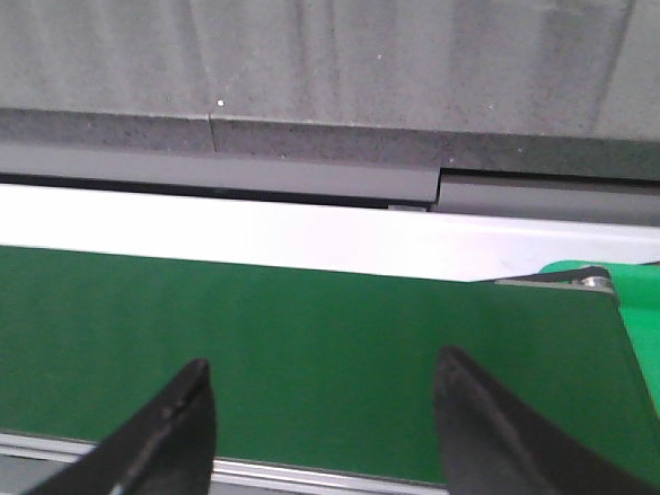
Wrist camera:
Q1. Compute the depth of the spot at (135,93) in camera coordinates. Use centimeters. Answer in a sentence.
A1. From the lens, the spot at (135,93) is about 56.1 centimeters away.

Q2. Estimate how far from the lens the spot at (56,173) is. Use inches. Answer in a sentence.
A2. The distance between the lens and the spot at (56,173) is 23.4 inches.

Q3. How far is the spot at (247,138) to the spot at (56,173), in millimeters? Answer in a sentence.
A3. The real-world distance between the spot at (247,138) and the spot at (56,173) is approximately 226 millimeters.

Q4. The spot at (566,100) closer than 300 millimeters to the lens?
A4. No

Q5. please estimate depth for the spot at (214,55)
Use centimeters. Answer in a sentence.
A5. The distance between the lens and the spot at (214,55) is 63.9 centimeters.

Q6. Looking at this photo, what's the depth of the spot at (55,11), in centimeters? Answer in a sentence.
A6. Measured from the camera, the spot at (55,11) is 76.2 centimeters away.

